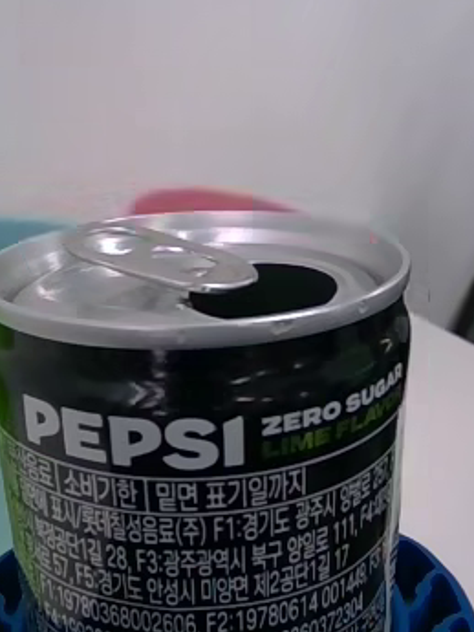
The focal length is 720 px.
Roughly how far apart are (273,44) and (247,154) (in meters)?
0.107

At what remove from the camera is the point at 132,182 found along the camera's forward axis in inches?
24.07

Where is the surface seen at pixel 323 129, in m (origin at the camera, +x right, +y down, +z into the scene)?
(0.096, -0.209, 0.804)

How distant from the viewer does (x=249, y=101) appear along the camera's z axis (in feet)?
2.239

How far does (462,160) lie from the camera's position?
46.05 inches

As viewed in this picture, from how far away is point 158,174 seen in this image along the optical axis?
0.632m

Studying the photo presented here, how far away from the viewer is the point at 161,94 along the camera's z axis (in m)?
0.592

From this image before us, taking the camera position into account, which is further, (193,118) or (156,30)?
(193,118)

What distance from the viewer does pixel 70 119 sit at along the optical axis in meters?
0.533

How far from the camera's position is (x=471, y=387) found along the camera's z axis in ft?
2.831

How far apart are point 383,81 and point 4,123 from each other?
0.518 metres

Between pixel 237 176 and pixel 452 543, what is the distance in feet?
1.286

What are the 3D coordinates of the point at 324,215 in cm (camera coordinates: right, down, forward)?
(10.9, -12.5, 89.9)

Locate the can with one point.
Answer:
(204, 486)

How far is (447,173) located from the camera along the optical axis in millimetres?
1147

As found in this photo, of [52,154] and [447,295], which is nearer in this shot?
[52,154]

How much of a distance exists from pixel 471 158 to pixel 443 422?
1.909 feet
